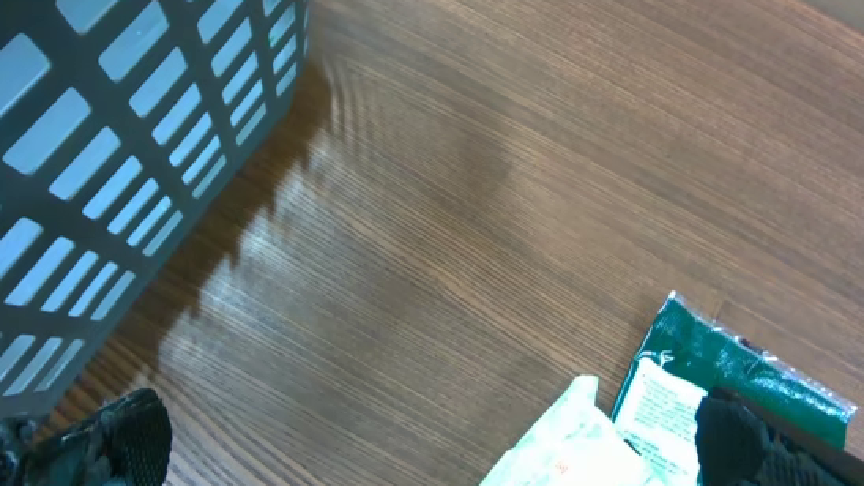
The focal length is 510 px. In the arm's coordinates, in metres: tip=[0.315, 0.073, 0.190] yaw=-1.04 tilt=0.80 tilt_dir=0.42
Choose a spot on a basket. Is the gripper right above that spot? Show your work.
Basket: pixel (81, 125)
Where the gripper would land: (389, 414)
Error right in the picture ~ -0.105 m
Error up in the picture ~ 0.084 m
Picture right, in the arm's axes = (cos(yaw), sin(yaw)) = (cos(-1.04), sin(-1.04)) = (0.506, -0.862)
Picture up, in the arm's axes = (-sin(yaw), cos(yaw)) = (0.862, 0.506)
Move = error right * picture right + error up * picture up = -0.105 * (0.506, -0.862) + 0.084 * (0.862, 0.506) = (0.019, 0.133) m
Goal = tip + move = (0.315, 0.073) + (0.019, 0.133) = (0.334, 0.206) m
Distance to move = sqrt(0.019**2 + 0.133**2) = 0.134 m
Lined up (within 0.02 m)? 0.134 >= 0.02, so no
